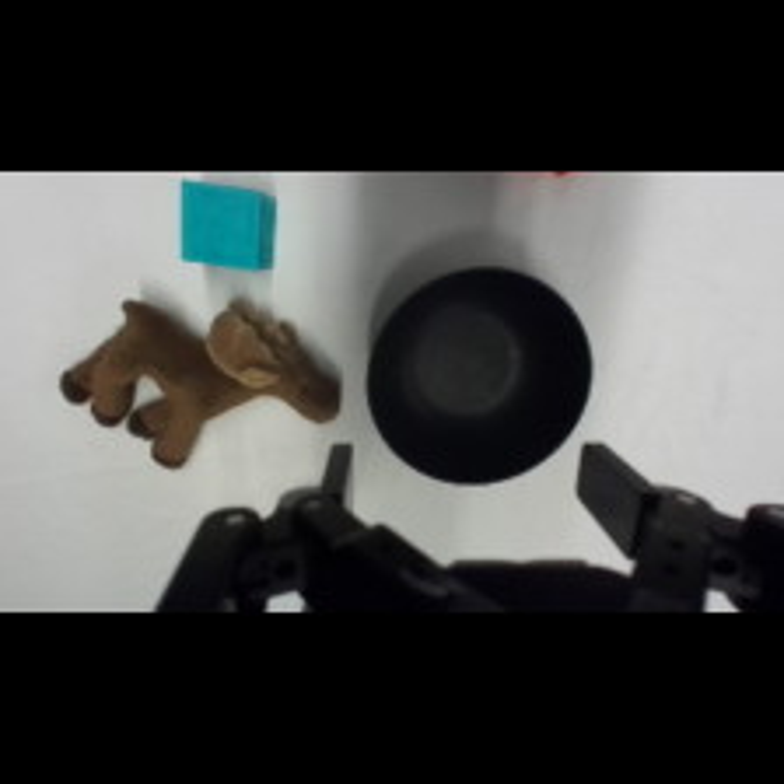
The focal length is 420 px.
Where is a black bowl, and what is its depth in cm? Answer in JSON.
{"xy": [481, 376], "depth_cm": 38.5}
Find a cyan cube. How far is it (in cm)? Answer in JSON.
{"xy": [222, 225], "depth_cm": 30.5}
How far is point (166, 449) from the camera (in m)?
0.375
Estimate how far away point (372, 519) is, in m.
0.433
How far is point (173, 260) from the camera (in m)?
0.359
